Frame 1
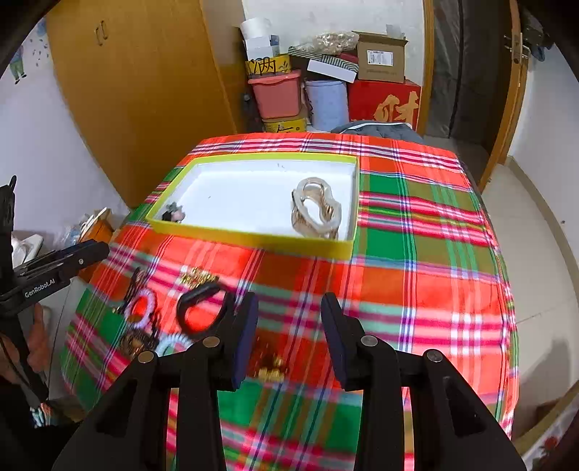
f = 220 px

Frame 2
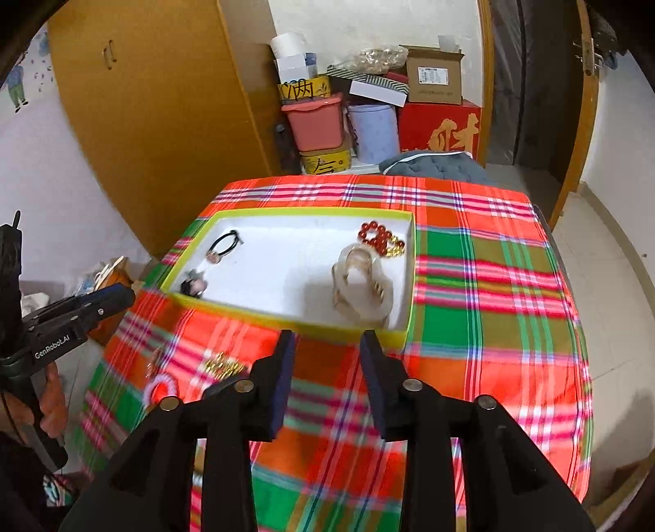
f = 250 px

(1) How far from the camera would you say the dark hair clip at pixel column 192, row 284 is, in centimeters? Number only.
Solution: 28.1
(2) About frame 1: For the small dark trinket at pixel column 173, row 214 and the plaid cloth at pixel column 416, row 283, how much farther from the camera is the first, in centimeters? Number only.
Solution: 9.6
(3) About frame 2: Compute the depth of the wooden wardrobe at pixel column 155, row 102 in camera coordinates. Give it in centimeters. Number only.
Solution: 51.0
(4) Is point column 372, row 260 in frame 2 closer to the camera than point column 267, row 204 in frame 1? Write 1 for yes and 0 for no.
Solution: 1
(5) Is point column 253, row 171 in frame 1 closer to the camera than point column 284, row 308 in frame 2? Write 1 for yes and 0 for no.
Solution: 0
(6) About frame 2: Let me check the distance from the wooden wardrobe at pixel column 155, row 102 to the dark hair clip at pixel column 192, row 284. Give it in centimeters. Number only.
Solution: 69.7
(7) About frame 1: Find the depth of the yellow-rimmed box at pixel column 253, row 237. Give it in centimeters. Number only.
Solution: 23.3
